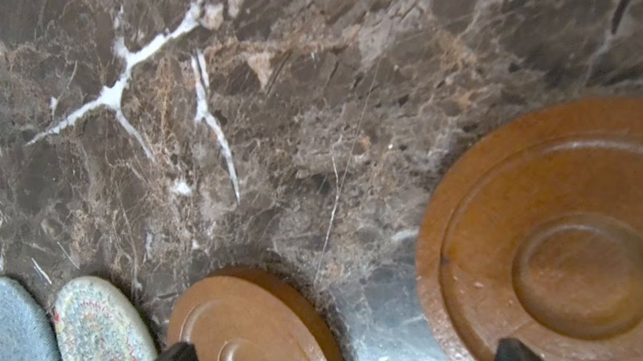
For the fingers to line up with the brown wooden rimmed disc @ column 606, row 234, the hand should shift 0.085 m right.
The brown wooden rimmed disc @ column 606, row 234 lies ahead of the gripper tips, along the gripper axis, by 0.020 m.
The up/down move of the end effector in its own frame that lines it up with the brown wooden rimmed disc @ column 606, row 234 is 0.027 m up.
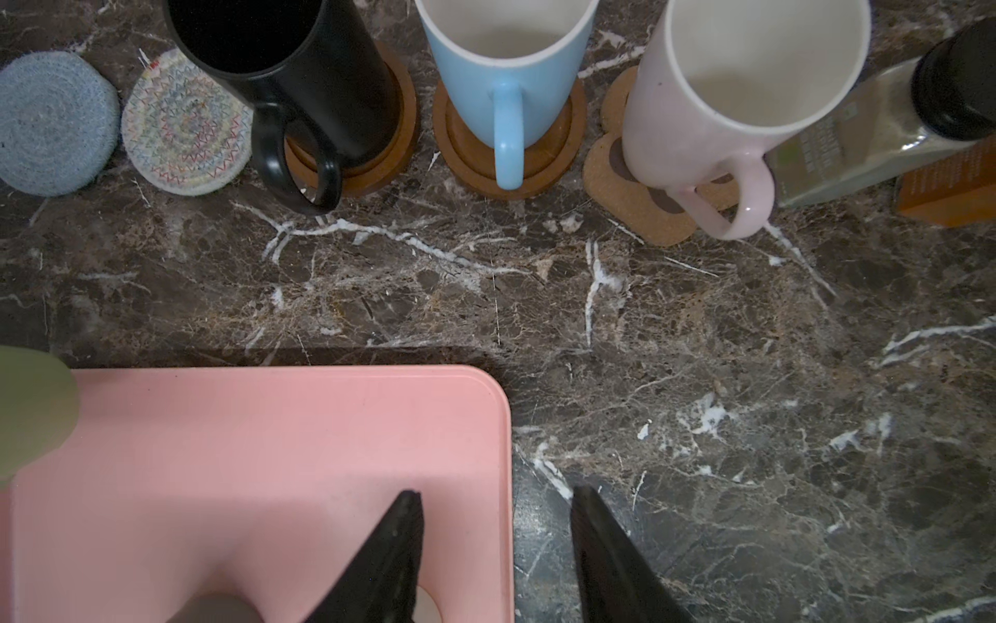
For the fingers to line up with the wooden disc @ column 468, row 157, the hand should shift 0.017 m left.
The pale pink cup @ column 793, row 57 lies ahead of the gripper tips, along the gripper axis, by 0.134 m.
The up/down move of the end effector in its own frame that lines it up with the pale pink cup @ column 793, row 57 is 0.113 m up.
